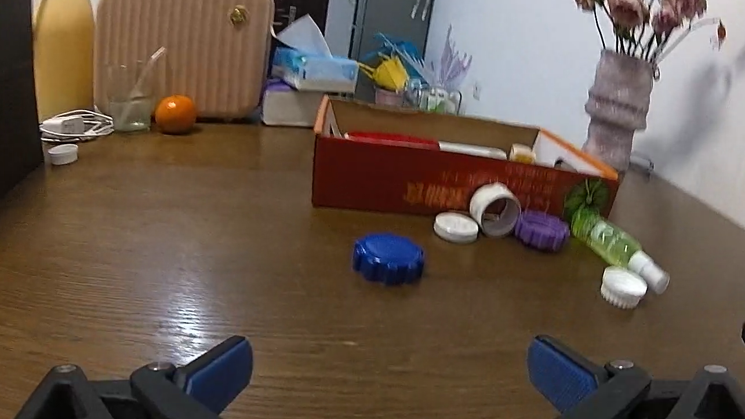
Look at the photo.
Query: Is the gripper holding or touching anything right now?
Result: No, nothing.
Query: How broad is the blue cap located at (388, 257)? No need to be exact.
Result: roughly 52 millimeters
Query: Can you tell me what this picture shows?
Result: A brown wooden table holds a red open box, several bottle caps, a roll of tape, a small green bottle and a vase of flowers, with two gripper fingers in the foreground.
